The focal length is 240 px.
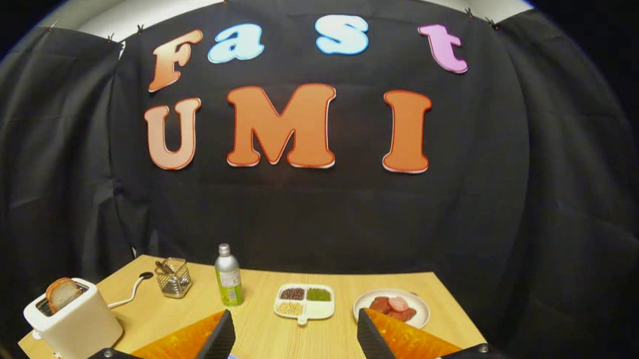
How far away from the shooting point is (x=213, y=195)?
33.10 inches

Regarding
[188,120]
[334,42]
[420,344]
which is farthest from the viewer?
[188,120]

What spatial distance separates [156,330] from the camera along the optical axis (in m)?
0.361

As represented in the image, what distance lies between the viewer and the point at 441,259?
30.74 inches

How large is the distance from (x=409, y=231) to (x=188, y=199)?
84.6cm

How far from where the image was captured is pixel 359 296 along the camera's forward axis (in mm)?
601

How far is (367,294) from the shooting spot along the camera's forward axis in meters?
0.575

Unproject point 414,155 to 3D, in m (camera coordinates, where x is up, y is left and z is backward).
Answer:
(0.097, -0.310, -0.743)

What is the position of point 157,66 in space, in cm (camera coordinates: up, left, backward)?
(64.9, 71.1, -80.8)

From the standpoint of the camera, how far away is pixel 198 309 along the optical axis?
48.7 cm

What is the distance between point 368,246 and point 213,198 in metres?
0.603

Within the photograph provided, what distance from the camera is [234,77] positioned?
2.524ft

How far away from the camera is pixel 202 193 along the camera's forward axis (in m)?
0.847

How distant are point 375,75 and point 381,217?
54.4 centimetres

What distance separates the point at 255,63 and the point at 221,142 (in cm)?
35.7

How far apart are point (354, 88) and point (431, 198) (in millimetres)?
484

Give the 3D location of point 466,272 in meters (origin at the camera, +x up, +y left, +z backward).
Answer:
(-0.395, -0.609, -0.774)

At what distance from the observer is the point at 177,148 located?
840 millimetres

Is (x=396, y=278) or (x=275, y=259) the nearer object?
(x=396, y=278)

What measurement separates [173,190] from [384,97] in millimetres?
894

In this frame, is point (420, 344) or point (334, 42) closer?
point (420, 344)

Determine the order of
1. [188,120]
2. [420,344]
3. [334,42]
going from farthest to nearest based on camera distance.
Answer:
[188,120]
[334,42]
[420,344]
